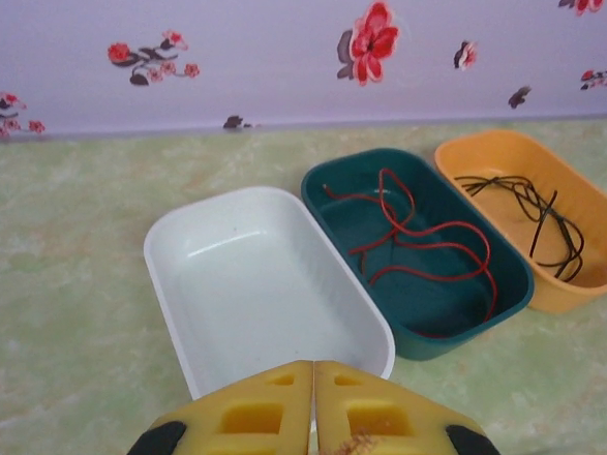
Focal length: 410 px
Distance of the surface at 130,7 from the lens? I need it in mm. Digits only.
500

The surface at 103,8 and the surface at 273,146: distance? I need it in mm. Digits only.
268

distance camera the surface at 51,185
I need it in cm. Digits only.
51.2

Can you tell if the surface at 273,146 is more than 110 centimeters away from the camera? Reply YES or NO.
NO.

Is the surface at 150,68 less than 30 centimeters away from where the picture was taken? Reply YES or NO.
NO.

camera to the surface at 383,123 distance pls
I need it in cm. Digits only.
66.6

